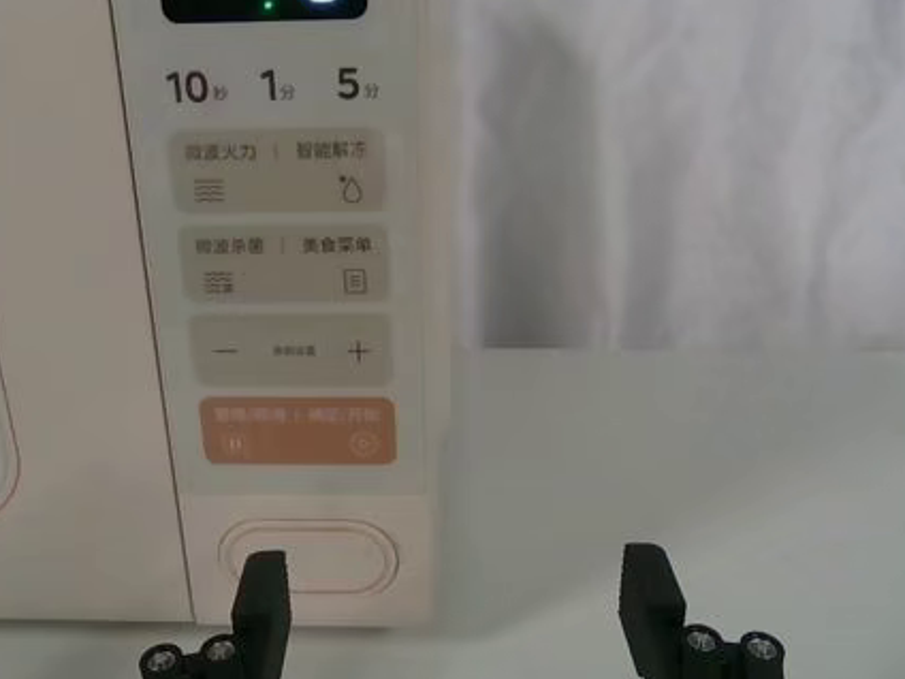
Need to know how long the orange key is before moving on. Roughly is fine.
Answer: 6 cm
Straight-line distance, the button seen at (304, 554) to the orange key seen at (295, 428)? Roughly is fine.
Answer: 5 cm
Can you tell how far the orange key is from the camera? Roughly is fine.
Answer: 25 cm
